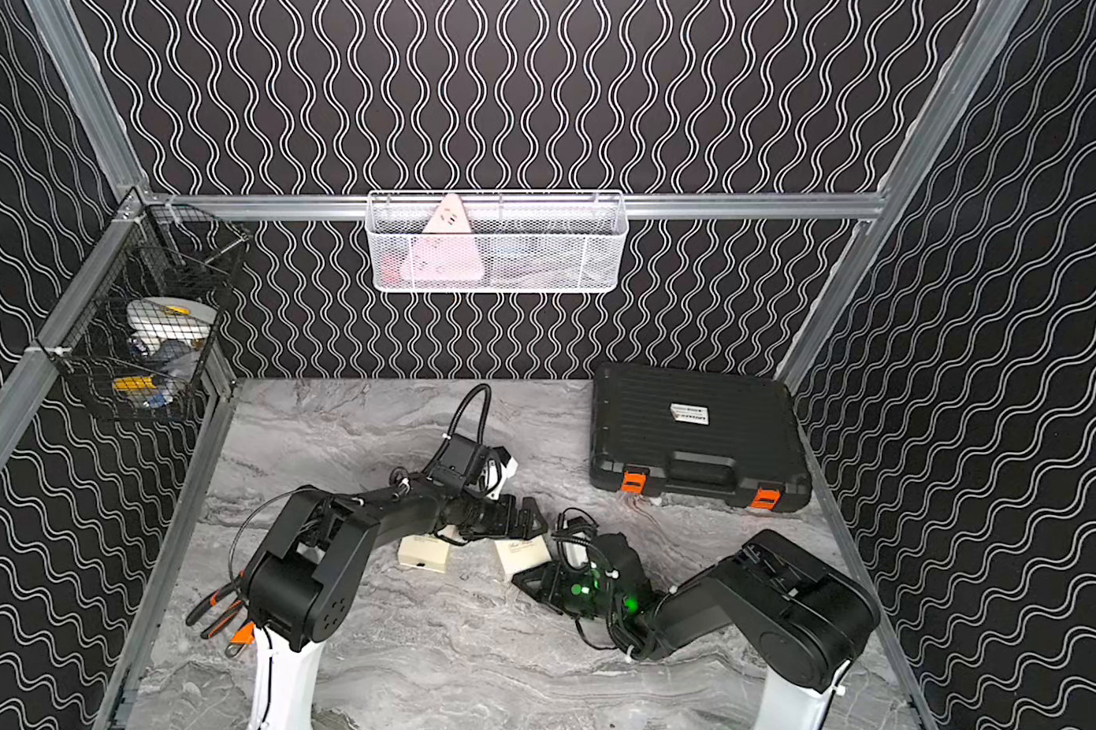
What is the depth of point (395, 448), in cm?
112.0
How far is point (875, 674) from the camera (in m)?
0.862
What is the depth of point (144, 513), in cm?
98.1
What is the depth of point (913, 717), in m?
0.827
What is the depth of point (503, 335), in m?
1.193
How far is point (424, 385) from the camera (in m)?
1.229
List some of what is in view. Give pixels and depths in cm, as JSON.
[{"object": "cream drawer jewelry box", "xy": [415, 550], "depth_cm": 95.5}, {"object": "pink triangular card", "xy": [449, 251], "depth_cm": 87.8}, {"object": "black wire corner basket", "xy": [137, 339], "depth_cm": 84.5}, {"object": "black plastic tool case", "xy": [655, 431], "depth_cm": 106.5}]
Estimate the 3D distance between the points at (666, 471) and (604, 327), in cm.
32.5
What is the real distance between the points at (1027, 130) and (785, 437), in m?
0.515
